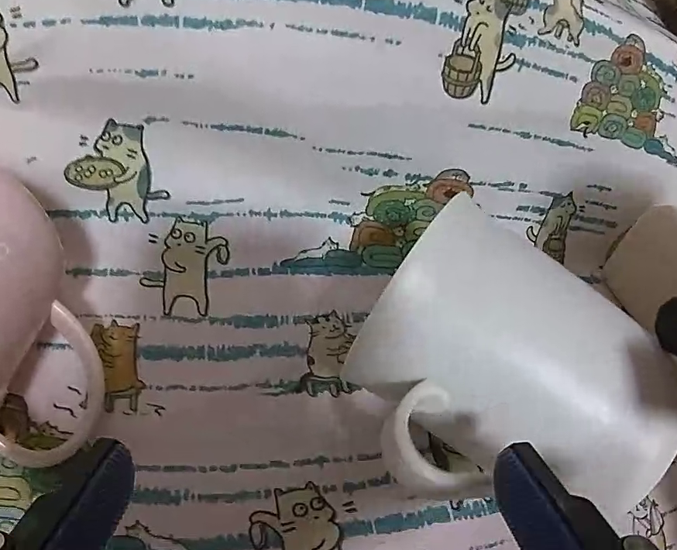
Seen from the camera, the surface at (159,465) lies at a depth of 15.0 centimeters.
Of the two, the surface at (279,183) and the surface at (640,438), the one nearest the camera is the surface at (640,438).
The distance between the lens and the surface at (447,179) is 22.5 centimeters.
